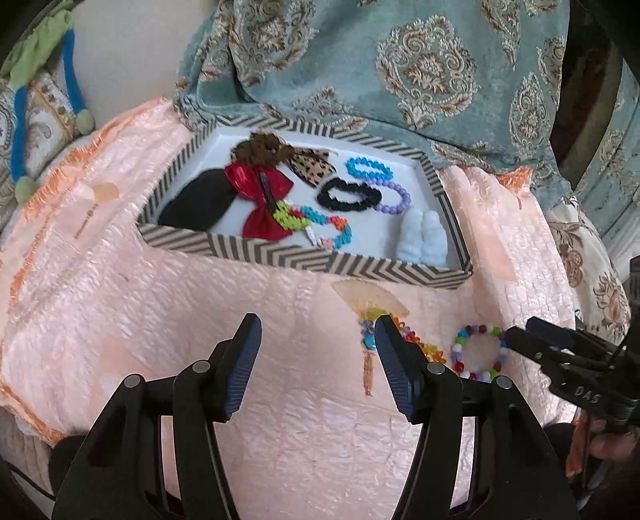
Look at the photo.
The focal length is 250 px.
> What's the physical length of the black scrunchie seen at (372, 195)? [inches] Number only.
2.7
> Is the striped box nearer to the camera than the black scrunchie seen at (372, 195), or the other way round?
striped box
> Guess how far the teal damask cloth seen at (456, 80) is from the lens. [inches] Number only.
12.5
